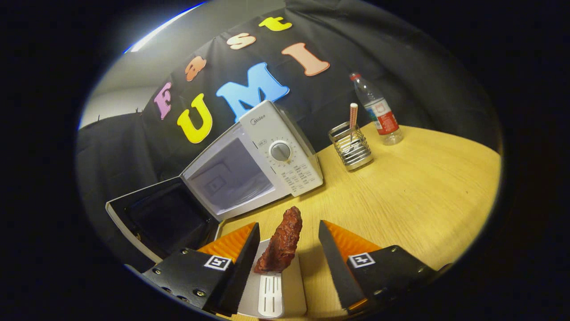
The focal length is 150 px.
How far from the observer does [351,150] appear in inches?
12.19

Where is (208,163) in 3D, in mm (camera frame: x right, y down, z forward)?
(-205, -7, 331)

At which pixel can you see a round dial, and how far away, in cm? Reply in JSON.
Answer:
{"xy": [280, 151], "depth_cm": 28.4}

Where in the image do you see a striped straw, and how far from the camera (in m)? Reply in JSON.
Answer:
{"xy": [352, 118], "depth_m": 0.246}

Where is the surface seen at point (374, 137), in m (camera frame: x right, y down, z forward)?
(0.274, -0.107, 0.403)

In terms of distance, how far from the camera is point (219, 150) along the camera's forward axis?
30.8 centimetres

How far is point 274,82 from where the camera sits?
2.071 ft

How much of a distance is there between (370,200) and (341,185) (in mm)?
94

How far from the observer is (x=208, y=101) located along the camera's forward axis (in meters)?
0.702

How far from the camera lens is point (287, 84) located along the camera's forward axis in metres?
0.627

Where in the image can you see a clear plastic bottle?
[378,111]

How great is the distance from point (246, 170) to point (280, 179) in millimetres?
83

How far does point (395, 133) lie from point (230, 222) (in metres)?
0.567

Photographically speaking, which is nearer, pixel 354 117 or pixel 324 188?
pixel 354 117

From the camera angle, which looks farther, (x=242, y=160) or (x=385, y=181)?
(x=242, y=160)

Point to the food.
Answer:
(282,243)

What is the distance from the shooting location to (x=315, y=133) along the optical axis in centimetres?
67.4

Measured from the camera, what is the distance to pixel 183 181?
360mm

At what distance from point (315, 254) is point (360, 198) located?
0.129m

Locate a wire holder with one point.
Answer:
[351, 150]

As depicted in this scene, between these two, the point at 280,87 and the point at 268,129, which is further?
the point at 280,87

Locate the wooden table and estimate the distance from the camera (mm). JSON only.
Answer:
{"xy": [401, 191], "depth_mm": 175}

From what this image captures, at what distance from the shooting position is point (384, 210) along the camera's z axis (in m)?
0.169
